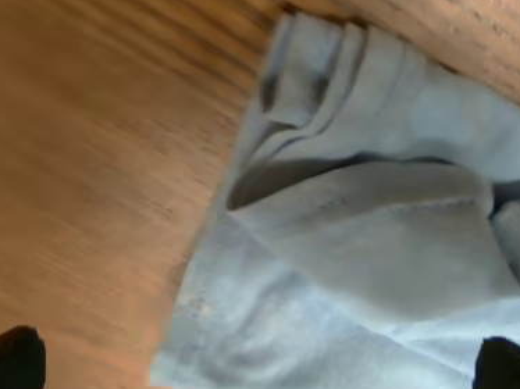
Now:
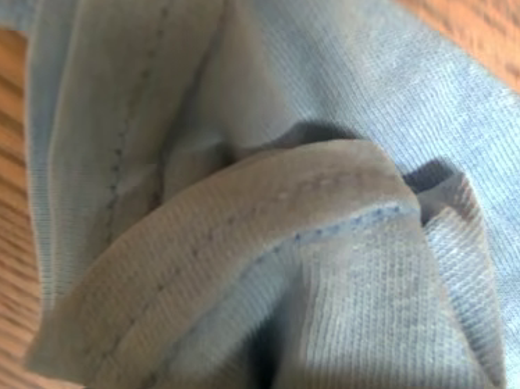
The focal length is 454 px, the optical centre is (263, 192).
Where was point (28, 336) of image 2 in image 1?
[210, 191]
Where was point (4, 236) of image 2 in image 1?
[199, 124]
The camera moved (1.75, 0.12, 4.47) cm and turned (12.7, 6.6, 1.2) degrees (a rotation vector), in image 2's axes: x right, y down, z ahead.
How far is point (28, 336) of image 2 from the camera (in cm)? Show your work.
In image 1: (210, 191)
Lens distortion: small
Corrected for the turn = (210, 191) rotated by (-12.7, -6.6, -1.2) degrees = (155, 296)
Parallax in x = 155 − 28 = 127 px
Pixels from centre = 155 − 263 = -108 px
Depth = (focal length × move right − pixels from centre × move ahead) ÷ parallax = (454 × 1.75 − (-108) × 4.47) ÷ 127 = (794.5 − (-482.76)) ÷ 127 = 1277.26 ÷ 127 = 10.1 cm
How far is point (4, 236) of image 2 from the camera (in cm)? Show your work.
In image 1: (199, 124)
Lens distortion: small
Corrected for the turn = (199, 124) rotated by (-12.7, -6.6, -1.2) degrees = (145, 227)
Parallax in x = 145 − 4 = 141 px
Pixels from centre = 145 − 263 = -118 px
Depth = (focal length × move right − pixels from centre × move ahead) ÷ parallax = (454 × 1.75 − (-118) × 4.47) ÷ 141 = (794.5 − (-527.46)) ÷ 141 = 1321.96 ÷ 141 = 9.4 cm
